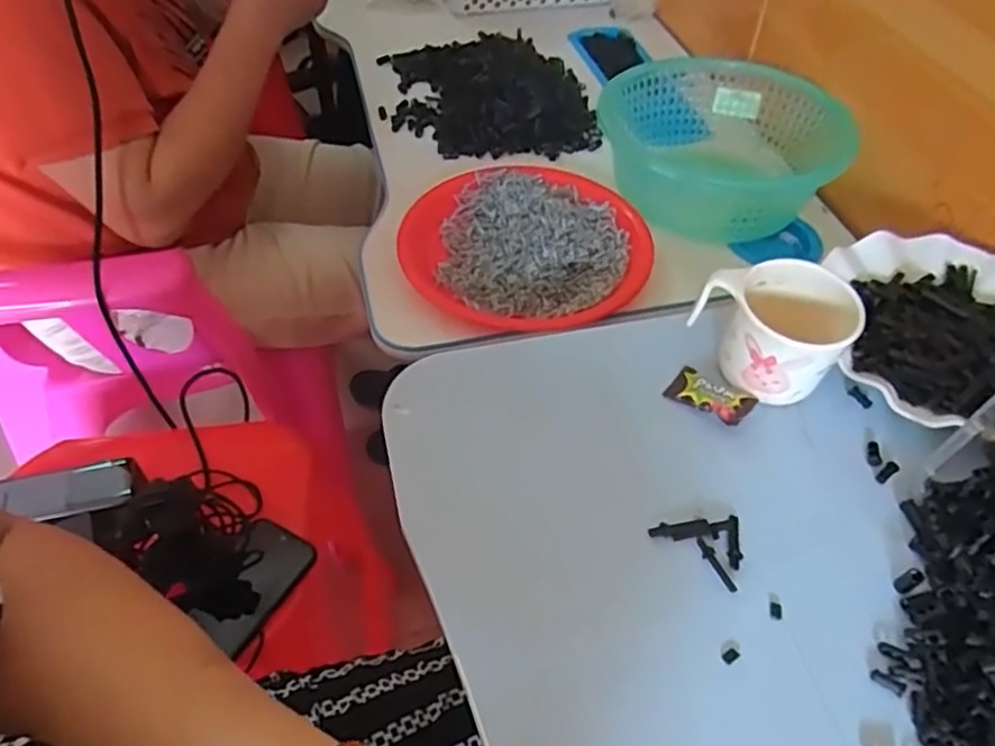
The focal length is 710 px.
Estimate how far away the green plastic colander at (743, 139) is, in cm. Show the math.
Opposite edges: (603, 135), (859, 135)
Physical span ≈ 25.7 cm
Span in pixels = 859 − 603 = 256 px
Depth = focal length × physical span ÷ span in pixels = 710 × 25.7 ÷ 256 = 71.3 cm
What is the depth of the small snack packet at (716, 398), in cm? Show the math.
Opposite edges: (673, 379), (747, 415)
Physical span ≈ 5.4 cm
Span in pixels = √((747 − 673)² + (415 − 379)²) = 82 px
Depth = focal length × physical span ÷ span in pixels = 710 × 5.4 ÷ 82 = 46.8 cm
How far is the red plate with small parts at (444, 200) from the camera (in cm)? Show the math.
Opposite edges: (396, 248), (655, 248)
Physical span ≈ 24.2 cm
Span in pixels = 655 − 396 = 259 px
Depth = focal length × physical span ÷ span in pixels = 710 × 24.2 ÷ 259 = 66.3 cm
